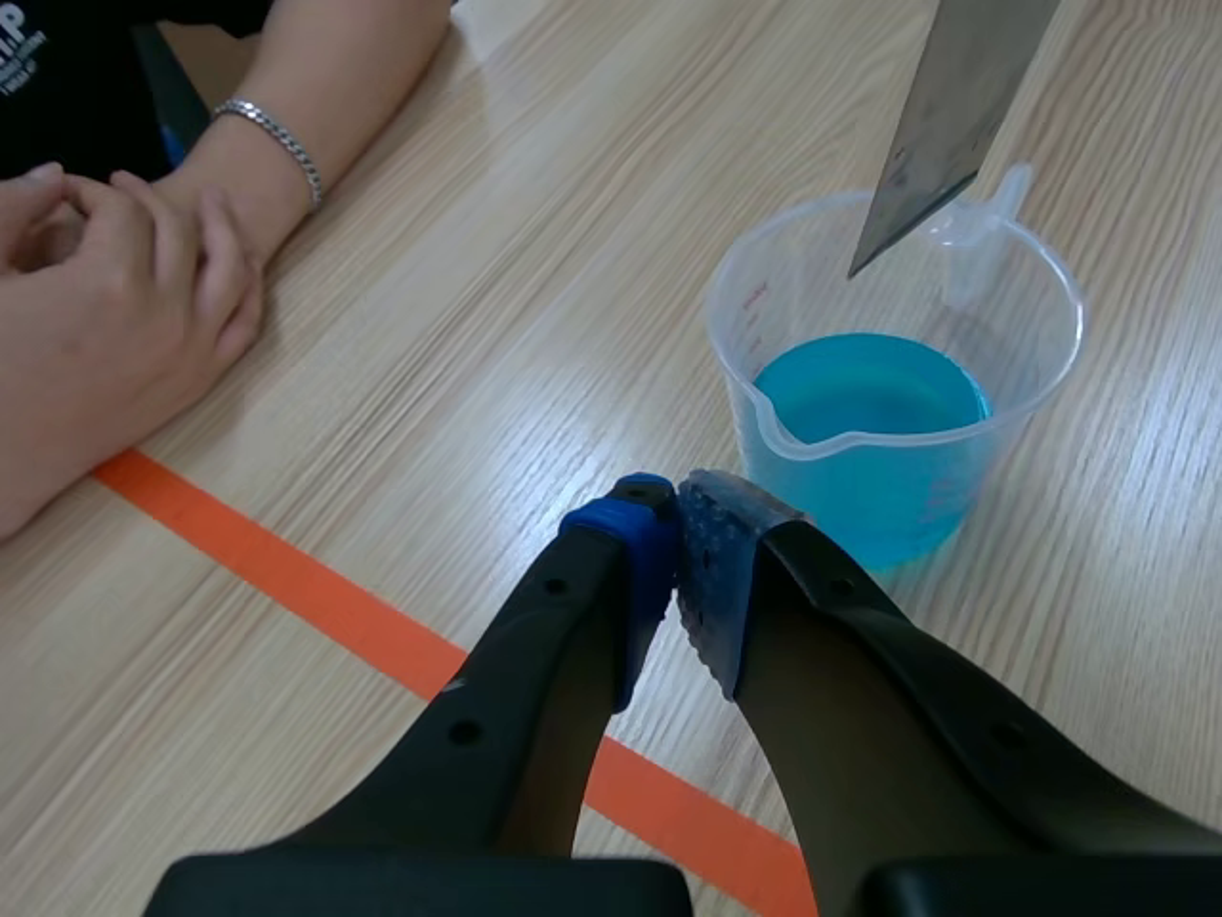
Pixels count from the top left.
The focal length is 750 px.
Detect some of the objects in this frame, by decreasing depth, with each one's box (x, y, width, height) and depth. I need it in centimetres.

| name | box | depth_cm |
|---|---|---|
| silver chain bracelet | [212, 97, 111, 115] | 38.1 |
| clear plastic measuring cup | [706, 164, 379, 405] | 22.4 |
| orange tape strip | [95, 451, 722, 466] | 20.6 |
| blue liquid | [745, 332, 246, 237] | 20.2 |
| metal blade | [850, 0, 210, 277] | 12.6 |

